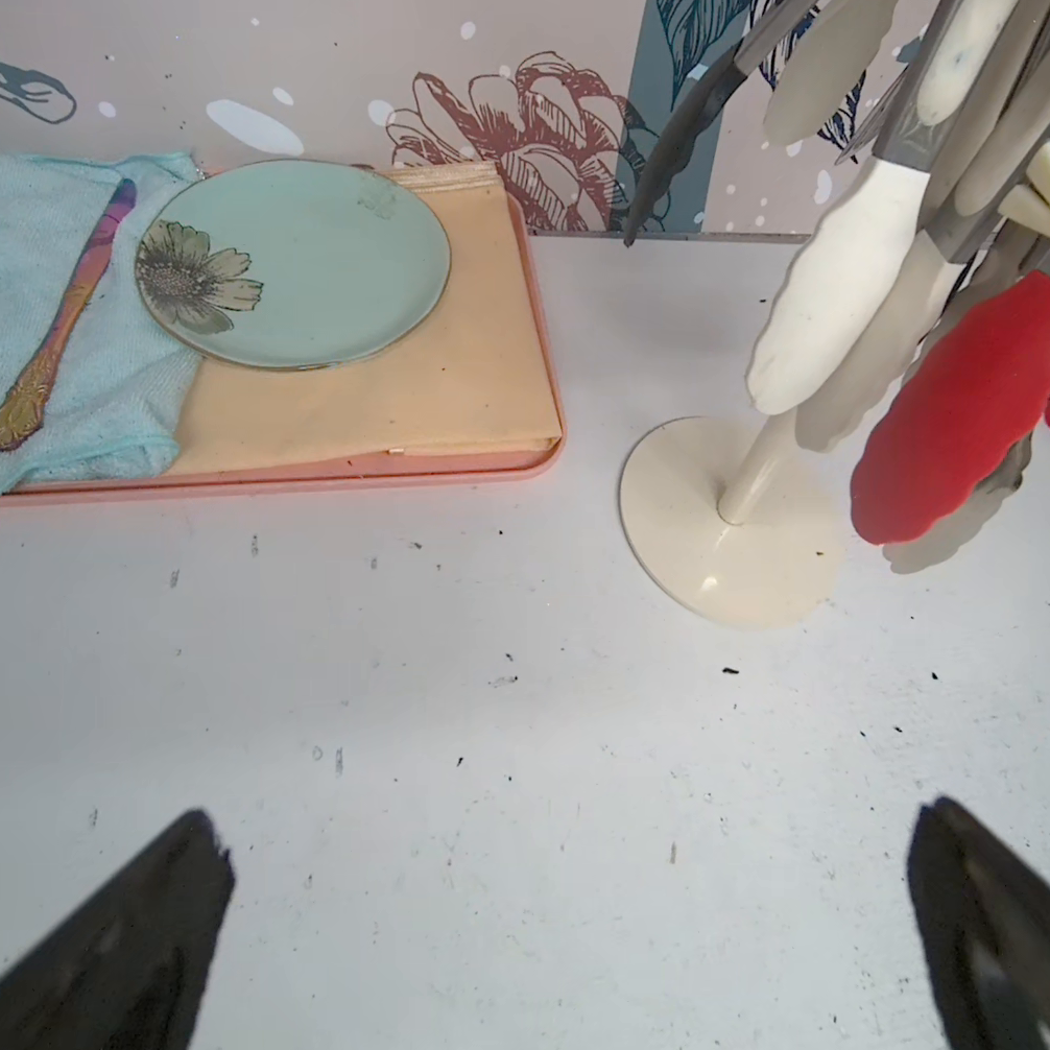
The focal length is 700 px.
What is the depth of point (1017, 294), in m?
0.197
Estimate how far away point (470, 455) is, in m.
0.417
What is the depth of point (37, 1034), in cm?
6.5
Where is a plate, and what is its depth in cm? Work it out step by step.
Location: (292, 264)
Edge pixels: (137, 264), (449, 264)
Apparent size = 449 - 137 = 312 px
Physical size: about 19.7 cm
Distance = focal length * physical size / apparent size = 700 * 19.7 / 312 = 44.2 cm
